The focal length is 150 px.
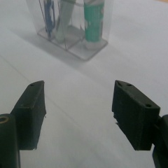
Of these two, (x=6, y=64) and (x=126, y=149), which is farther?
(x=6, y=64)

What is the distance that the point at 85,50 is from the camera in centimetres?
24.3

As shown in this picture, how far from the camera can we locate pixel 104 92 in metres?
0.200

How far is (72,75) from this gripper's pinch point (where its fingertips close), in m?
0.107

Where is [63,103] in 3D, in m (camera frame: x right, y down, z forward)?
(-0.026, 0.024, 0.191)

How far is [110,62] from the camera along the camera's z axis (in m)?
0.230

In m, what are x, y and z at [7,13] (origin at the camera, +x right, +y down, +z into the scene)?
(-0.181, -0.166, 0.338)

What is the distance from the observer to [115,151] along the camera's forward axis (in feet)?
0.518

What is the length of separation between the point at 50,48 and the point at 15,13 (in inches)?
6.63

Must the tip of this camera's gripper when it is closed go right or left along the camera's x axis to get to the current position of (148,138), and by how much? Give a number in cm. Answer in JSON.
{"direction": "right", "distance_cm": 3.7}

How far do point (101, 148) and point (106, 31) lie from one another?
164mm

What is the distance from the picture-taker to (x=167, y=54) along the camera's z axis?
235 millimetres

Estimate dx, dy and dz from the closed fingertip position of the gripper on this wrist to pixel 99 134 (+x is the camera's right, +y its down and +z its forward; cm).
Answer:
(2.1, 4.9, 5.5)

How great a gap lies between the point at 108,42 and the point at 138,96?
18.8 cm

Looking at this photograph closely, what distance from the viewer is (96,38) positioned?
0.227 m

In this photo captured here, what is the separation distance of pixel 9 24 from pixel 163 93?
0.312 metres

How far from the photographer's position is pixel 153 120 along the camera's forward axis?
76mm

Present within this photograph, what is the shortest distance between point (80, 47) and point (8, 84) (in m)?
0.123

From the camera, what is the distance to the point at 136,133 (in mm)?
81

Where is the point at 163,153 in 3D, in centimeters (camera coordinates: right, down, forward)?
(3.4, 3.0, 7.0)

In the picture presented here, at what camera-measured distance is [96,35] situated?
0.222m

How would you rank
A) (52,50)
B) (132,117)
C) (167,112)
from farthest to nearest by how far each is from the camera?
(52,50) → (167,112) → (132,117)

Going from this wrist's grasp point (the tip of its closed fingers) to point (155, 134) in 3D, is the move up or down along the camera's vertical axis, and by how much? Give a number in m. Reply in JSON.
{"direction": "down", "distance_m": 0.018}

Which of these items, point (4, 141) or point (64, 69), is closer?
point (4, 141)

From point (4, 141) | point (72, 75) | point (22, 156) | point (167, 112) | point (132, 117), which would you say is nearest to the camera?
point (4, 141)

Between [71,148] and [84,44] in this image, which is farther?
[84,44]
